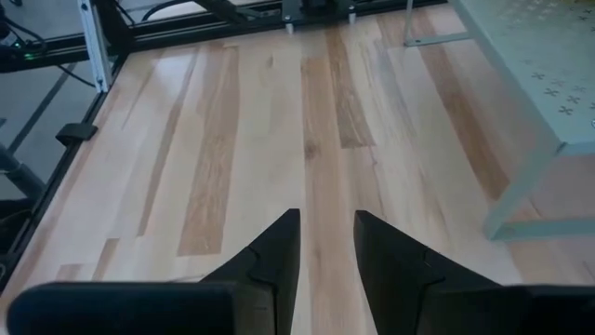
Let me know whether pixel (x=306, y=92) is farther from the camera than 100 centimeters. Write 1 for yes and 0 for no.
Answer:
0
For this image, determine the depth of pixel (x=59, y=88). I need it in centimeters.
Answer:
about 53.7 centimeters
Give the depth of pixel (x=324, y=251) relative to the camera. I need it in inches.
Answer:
about 11.1 inches
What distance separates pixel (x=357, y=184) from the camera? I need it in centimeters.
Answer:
about 32.0 centimeters
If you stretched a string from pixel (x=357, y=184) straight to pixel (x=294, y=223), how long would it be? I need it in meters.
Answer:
about 0.236 meters
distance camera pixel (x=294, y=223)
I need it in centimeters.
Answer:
about 9.2 centimeters
